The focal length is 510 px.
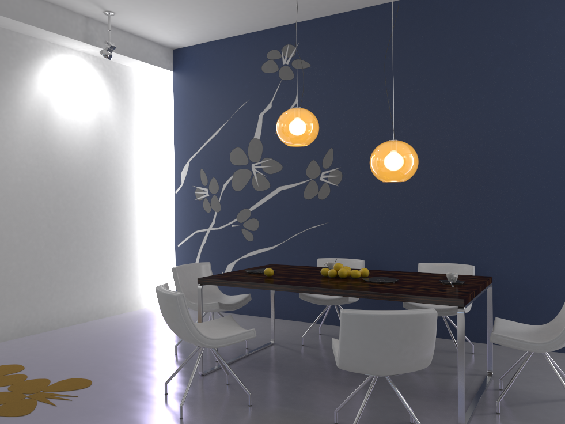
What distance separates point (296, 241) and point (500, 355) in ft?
8.09

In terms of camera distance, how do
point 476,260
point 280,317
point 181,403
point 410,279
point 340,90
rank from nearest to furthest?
point 181,403 → point 410,279 → point 476,260 → point 340,90 → point 280,317

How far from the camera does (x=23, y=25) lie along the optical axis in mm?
5127

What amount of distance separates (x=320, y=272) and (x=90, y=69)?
3866 millimetres

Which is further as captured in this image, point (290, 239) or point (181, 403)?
point (290, 239)

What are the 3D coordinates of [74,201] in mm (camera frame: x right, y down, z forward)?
(-2419, -117, 5922)

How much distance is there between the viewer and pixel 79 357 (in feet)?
15.2

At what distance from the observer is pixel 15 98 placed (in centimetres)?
532

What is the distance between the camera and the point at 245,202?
6.36m

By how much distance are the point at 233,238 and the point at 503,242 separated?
10.4 feet

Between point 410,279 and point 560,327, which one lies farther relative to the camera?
point 410,279

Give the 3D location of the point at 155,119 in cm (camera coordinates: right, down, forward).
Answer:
(-176, -128, 706)

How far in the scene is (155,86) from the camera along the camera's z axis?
7058 mm

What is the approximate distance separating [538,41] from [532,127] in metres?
0.78

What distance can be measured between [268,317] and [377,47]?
3.35 meters

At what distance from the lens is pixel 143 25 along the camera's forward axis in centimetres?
601

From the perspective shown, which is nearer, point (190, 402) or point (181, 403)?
point (181, 403)

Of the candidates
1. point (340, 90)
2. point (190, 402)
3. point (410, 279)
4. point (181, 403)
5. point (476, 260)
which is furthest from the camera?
point (340, 90)

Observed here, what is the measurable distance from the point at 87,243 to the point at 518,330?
4.72 metres

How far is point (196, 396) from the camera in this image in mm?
3640

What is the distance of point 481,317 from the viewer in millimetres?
4976

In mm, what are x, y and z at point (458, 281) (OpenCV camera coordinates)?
(1263, 503, 3675)

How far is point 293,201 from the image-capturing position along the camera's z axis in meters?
6.02
